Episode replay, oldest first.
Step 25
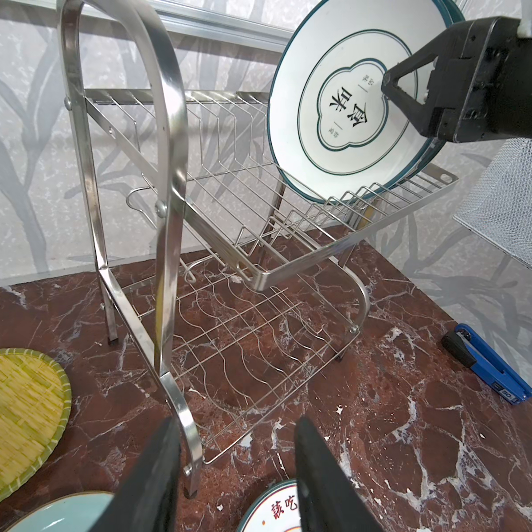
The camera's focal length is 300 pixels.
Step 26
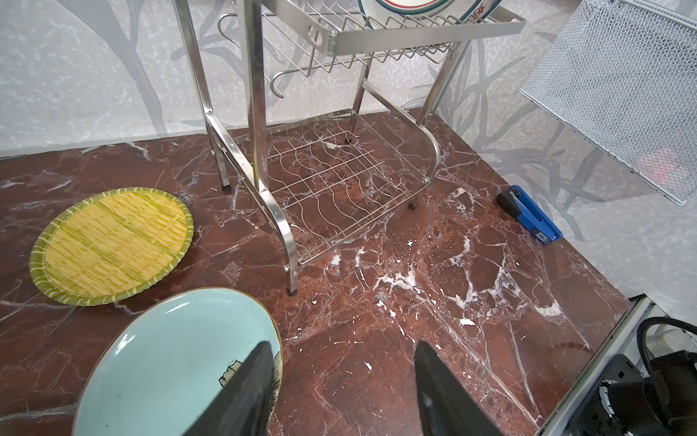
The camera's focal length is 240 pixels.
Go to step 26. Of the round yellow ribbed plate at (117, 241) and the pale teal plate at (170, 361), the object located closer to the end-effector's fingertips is the pale teal plate.
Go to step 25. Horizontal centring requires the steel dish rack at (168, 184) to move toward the right.
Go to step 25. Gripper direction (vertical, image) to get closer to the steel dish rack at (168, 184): up.
